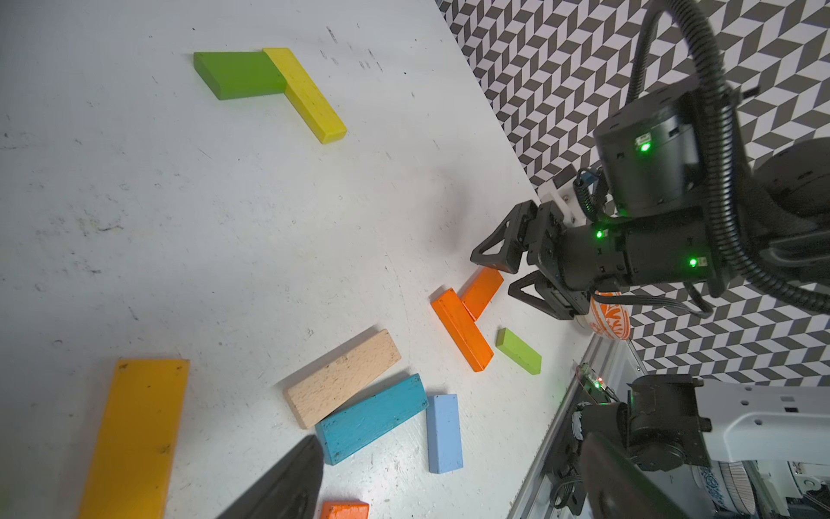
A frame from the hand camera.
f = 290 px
**Question:** sideways move needed to align with the green block @ (240,74) in inches?
**Answer:** The lateral move that lines the hand up with the green block @ (240,74) is 6.6 inches left.

**Question:** How far does the yellow block @ (125,492) sit from the gripper fingertips in inches?
**Answer:** Measured at the fingertips, my distance to the yellow block @ (125,492) is 6.6 inches.

**Question:** The beige block @ (335,382): left or right of the hand?
**Answer:** Relative to the gripper, the beige block @ (335,382) is on the left.

**Question:** How far forward of the tool tip is the green block @ (240,74), along the tool axis in inches?
**Answer:** Ignoring sideways offset, the green block @ (240,74) is ahead of the fingertips along the approach axis by 9.1 inches.

**Question:** remaining TCP advance to the beige block @ (335,382) in inches?
**Answer:** Projected onto the approach axis, the distance from the fingertips to the beige block @ (335,382) comes to 3.9 inches.

